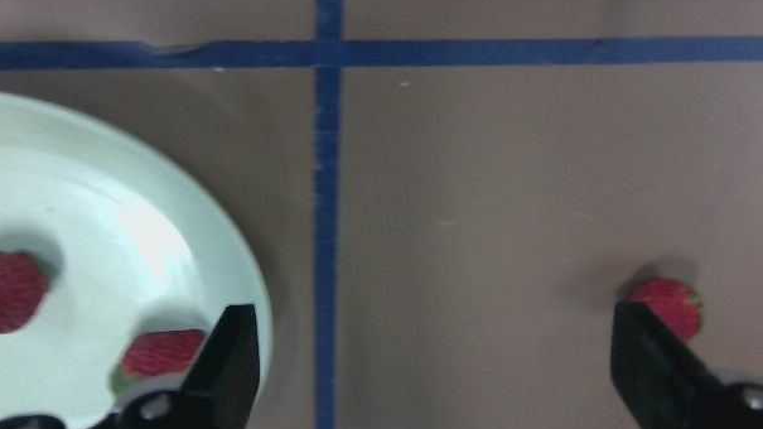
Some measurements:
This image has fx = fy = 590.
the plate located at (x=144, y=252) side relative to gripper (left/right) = left
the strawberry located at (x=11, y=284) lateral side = left
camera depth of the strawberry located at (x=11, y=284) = 0.22 m
